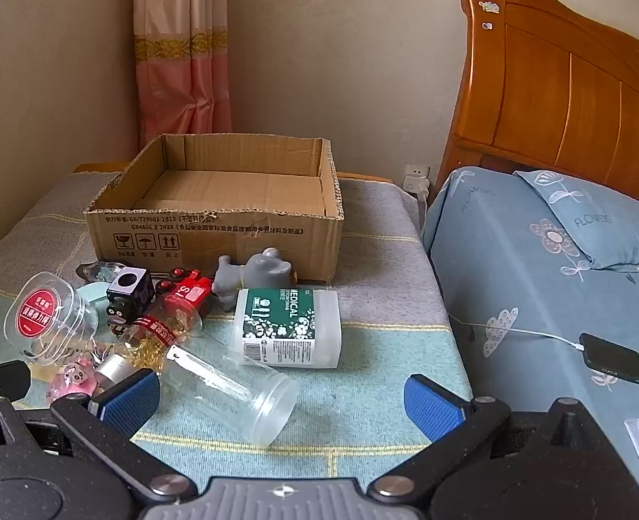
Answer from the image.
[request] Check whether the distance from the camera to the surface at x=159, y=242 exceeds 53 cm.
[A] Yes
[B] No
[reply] [B]
